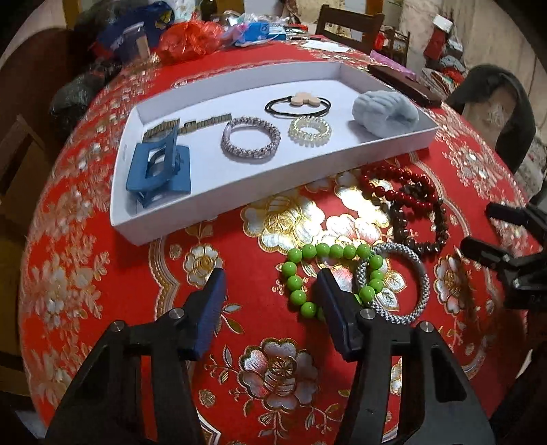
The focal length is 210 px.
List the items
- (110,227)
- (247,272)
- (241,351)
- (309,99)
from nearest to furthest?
(241,351) → (247,272) → (110,227) → (309,99)

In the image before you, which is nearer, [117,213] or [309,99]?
[117,213]

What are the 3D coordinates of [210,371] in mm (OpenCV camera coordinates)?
(-36, 86, 99)

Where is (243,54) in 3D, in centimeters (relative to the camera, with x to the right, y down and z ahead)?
(-6.8, -43.0, 40.2)

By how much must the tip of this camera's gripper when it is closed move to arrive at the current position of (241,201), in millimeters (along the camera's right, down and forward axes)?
(-20, -51, 18)

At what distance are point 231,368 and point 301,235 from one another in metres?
0.097

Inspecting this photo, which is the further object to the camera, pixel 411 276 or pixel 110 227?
pixel 110 227

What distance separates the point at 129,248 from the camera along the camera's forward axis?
0.462 ft

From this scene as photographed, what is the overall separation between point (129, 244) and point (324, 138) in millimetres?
199

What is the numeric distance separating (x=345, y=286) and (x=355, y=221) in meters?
0.050

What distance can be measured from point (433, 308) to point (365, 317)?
3.60 inches

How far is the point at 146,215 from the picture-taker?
11.7 centimetres

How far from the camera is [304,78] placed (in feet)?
0.904

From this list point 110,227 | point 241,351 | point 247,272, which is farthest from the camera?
point 110,227

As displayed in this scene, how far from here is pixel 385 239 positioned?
138mm

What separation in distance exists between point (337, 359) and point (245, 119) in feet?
0.725

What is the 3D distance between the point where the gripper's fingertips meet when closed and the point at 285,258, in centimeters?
1.7

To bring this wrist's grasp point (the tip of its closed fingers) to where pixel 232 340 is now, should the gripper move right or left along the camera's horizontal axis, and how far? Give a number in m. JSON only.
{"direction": "left", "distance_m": 0.022}

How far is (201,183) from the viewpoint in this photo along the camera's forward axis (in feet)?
0.546

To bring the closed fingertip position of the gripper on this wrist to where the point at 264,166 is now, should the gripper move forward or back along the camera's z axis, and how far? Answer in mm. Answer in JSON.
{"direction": "forward", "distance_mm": 43}

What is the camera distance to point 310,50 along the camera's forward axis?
41.7 centimetres

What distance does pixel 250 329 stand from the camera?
0.369 feet

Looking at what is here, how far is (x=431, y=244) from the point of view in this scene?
0.126 m

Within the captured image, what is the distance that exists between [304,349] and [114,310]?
13.5 cm

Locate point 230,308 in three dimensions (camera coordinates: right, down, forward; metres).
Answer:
(-0.024, 0.051, 0.119)

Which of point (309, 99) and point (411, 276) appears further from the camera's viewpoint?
point (309, 99)

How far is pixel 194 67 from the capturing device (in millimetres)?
368
